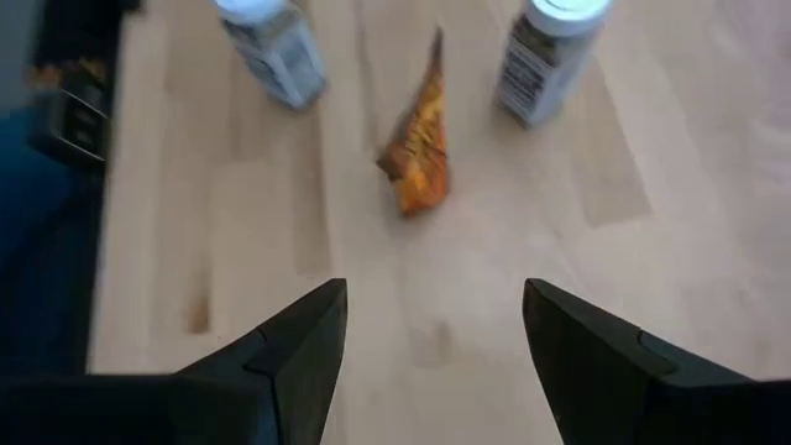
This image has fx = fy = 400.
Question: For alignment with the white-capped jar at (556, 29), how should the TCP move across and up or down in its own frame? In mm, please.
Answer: Move 79 millimetres right and 80 millimetres up.

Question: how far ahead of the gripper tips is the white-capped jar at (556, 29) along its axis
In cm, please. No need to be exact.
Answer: 15 centimetres.

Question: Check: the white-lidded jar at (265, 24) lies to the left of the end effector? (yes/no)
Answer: Yes

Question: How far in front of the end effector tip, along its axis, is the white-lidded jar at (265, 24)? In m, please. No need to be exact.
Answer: 0.19 metres or so.

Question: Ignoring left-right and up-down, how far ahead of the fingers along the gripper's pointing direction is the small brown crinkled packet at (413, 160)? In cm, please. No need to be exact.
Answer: Approx. 13 centimetres.

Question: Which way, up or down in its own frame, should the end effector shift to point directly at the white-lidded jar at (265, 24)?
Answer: It's up.

